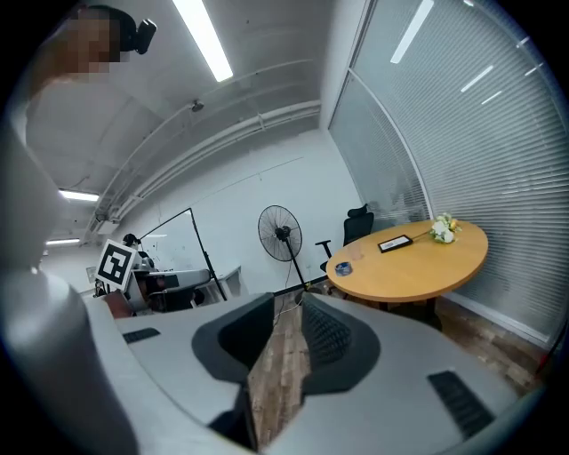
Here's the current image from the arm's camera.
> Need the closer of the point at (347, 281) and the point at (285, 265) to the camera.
the point at (347, 281)
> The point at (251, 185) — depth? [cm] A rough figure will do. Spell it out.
two hundred fifteen centimetres
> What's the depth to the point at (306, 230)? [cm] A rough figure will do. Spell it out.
two hundred nine centimetres
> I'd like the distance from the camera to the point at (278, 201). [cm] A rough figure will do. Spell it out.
two hundred twelve centimetres
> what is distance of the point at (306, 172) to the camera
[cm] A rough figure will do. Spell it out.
two hundred six centimetres
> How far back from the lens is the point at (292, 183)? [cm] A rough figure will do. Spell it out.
two hundred nine centimetres
